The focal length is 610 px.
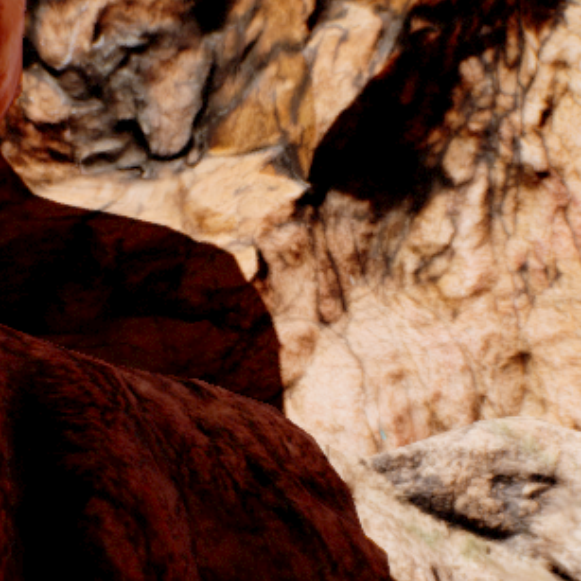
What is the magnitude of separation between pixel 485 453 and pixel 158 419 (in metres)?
5.50

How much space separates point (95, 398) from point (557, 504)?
22.7 ft

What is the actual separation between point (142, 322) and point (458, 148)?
27.4 ft

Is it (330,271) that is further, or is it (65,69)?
(65,69)

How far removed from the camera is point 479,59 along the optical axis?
47.4 ft

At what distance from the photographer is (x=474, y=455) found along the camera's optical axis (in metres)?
8.31

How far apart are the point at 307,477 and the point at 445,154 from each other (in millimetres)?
11049

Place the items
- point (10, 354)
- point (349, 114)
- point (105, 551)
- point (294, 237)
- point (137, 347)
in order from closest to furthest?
1. point (105, 551)
2. point (10, 354)
3. point (137, 347)
4. point (294, 237)
5. point (349, 114)

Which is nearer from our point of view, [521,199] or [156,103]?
[521,199]

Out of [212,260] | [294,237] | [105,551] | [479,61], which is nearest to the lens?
[105,551]

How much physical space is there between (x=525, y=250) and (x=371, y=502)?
812 centimetres

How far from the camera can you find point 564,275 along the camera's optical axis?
45.2ft

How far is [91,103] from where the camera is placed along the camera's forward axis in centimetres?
1539

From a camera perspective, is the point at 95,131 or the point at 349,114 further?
the point at 95,131

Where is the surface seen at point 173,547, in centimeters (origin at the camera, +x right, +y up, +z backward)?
(-66, -146, -319)

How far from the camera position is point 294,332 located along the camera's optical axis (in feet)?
34.6

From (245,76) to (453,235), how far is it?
19.2 ft

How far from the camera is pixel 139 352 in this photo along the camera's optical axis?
9.01 metres

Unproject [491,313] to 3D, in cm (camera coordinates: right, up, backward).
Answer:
(414, -59, -1298)

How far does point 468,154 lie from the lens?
47.6 feet

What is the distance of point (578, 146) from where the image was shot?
1511 cm

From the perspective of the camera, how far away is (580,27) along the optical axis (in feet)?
52.9

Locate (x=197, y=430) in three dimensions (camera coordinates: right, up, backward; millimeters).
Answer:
(-748, -1142, -4698)
